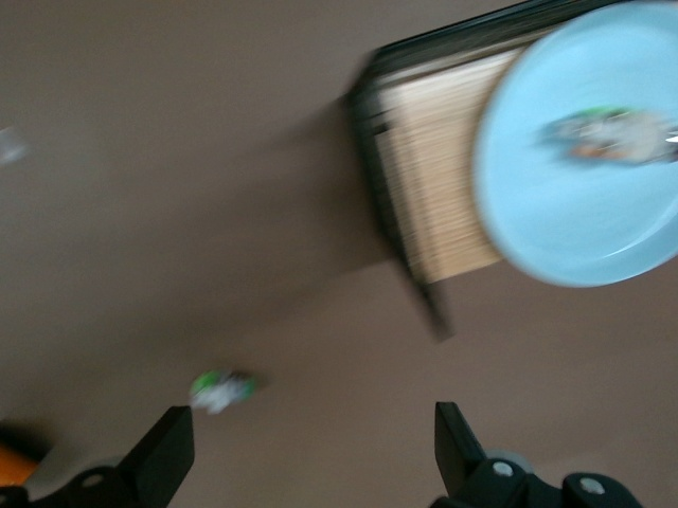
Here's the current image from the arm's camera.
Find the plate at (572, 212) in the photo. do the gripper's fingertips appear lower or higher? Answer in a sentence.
The gripper's fingertips are lower in the photo.
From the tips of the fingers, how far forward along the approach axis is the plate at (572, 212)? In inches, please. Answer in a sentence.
Measured along the approach axis, the fingertips are short of the plate at (572, 212) by 5.5 in.
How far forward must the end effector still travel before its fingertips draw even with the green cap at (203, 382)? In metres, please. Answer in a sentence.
The approach depth from the fingertips to the green cap at (203, 382) is about 0.317 m.
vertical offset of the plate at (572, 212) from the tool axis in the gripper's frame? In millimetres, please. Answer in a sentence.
For the arm to point straight at the plate at (572, 212), its up/down shift in the gripper's frame is 84 mm up.
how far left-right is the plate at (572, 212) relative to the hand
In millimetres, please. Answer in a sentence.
The sideways correction needed to align the end effector with the plate at (572, 212) is 177 mm right.
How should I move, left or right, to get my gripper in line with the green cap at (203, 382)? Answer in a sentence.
Aligning the TCP with the green cap at (203, 382) requires a shift to the left.
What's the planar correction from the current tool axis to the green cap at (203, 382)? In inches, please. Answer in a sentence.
Aligning the claw with the green cap at (203, 382) in the end effector's frame takes 6.1 in left and 4.5 in down.
